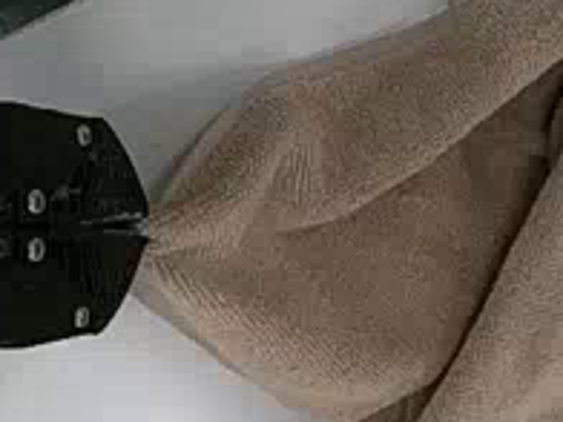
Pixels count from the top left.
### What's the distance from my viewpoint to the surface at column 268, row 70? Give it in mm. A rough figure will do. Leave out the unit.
238

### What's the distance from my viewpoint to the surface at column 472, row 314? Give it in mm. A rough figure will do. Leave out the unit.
258

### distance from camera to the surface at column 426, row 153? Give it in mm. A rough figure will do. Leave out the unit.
233

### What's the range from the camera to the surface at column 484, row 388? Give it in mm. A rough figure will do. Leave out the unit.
239

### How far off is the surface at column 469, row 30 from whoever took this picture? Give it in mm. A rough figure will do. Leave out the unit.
239

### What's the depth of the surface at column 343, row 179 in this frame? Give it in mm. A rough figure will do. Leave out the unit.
236

